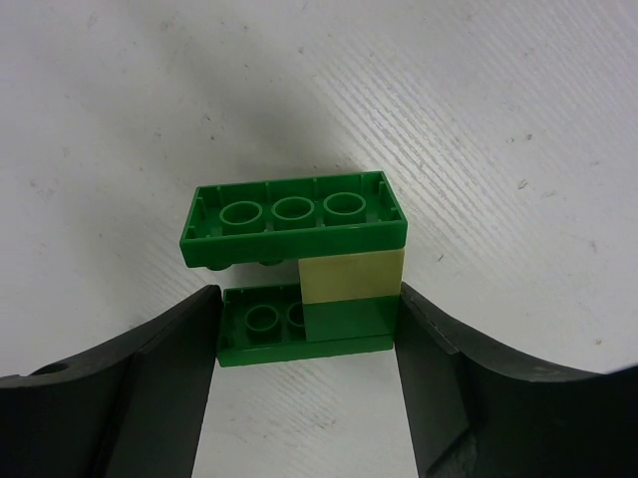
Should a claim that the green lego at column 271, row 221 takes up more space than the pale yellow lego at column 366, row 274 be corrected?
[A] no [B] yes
A

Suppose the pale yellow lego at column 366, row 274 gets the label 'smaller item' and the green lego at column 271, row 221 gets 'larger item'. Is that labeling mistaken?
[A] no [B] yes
A

